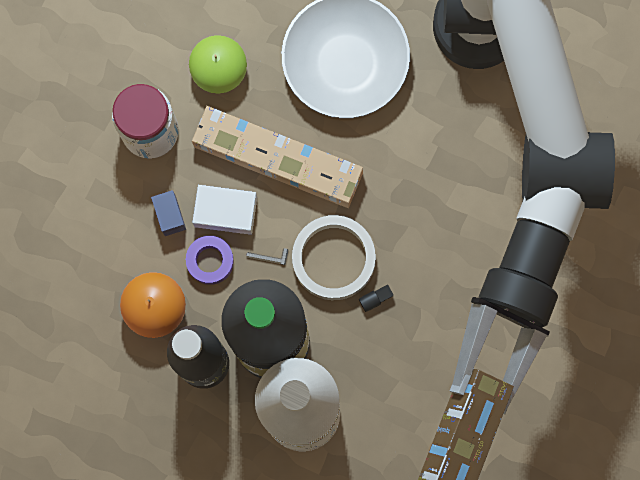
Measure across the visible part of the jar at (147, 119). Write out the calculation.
Physical size ≈ 6.6 cm
Opposite edges: (119, 134), (171, 108)
Size in pixels = √((171 - 119)² + (134 - 108)²) = 58 px
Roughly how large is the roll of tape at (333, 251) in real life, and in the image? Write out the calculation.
Physical size ≈ 9.9 cm
Opposite edges: (333, 215), (333, 299)
Size in pixels = 299 - 215 = 84 px
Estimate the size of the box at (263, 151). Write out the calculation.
Physical size ≈ 20.1 cm
Opposite edges: (198, 125), (356, 188)
Size in pixels = √((356 - 198)² + (188 - 125)²) = 170 px
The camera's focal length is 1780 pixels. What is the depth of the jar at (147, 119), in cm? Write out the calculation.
Distance from the camera = focal length · physical size / size in pixels = 1780 · 6.6 / 58 = 202.6 cm
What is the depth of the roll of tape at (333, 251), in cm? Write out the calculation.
Distance from the camera = focal length · physical size / size in pixels = 1780 · 9.9 / 84 = 209.8 cm
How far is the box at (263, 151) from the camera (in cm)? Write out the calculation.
Distance from the camera = focal length · physical size / size in pixels = 1780 · 20.1 / 170 = 210.5 cm
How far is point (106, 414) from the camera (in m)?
2.087
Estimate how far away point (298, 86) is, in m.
2.119
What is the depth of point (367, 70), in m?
2.142
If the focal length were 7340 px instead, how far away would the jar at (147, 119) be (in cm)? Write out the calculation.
Distance from the camera = focal length · physical size / size in pixels = 7340 · 6.6 / 58 = 835.2 cm
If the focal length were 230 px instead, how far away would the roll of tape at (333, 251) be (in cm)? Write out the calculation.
Distance from the camera = focal length · physical size / size in pixels = 230 · 9.9 / 84 = 27.1 cm
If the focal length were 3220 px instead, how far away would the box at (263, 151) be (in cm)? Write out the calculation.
Distance from the camera = focal length · physical size / size in pixels = 3220 · 20.1 / 170 = 380.7 cm
